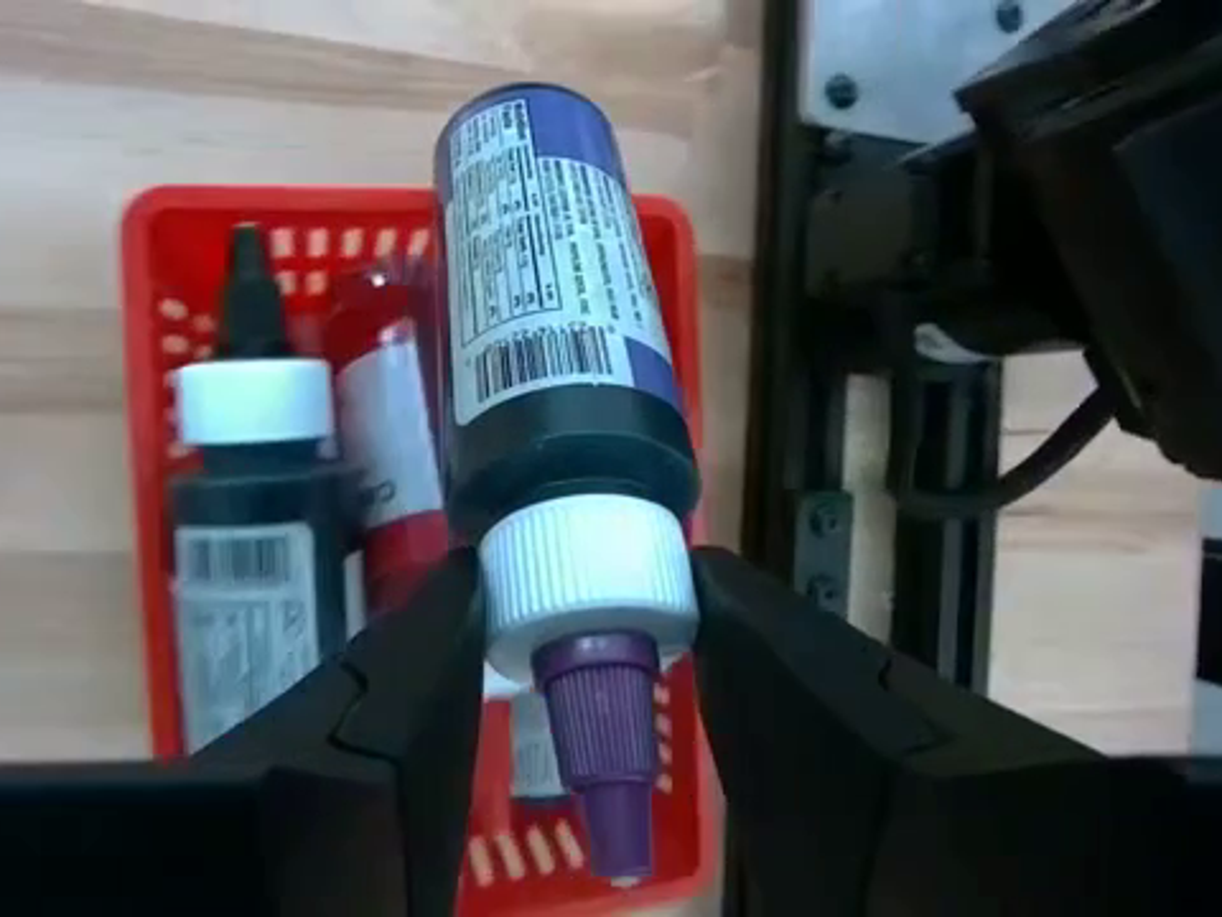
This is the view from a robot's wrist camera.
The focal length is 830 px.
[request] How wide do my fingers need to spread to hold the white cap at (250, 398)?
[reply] 1.4 cm
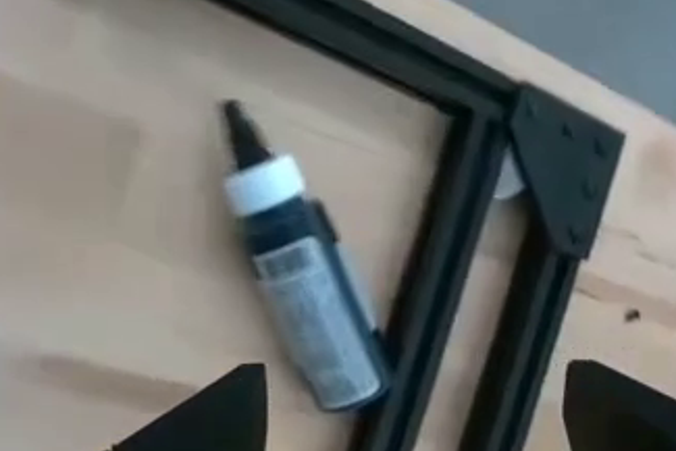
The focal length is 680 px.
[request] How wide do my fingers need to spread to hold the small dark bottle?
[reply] 3.2 cm
